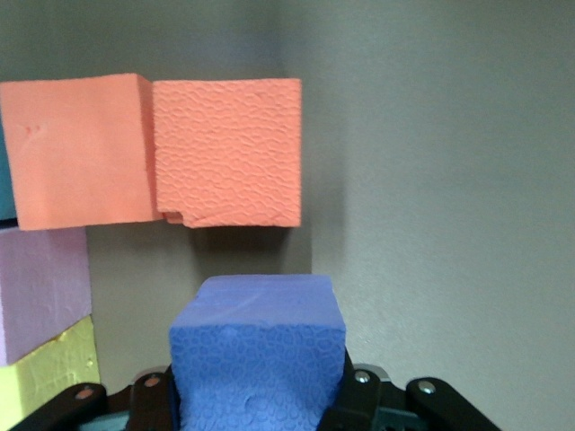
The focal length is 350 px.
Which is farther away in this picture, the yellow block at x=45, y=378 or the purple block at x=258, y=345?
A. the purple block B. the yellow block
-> B
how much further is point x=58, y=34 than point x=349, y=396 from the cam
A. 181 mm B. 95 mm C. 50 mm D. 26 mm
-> B
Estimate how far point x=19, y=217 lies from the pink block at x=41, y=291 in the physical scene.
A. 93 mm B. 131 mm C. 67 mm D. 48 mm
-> D
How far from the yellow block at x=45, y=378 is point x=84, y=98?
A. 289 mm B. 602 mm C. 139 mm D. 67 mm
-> C
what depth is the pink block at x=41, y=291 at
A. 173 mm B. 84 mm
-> A
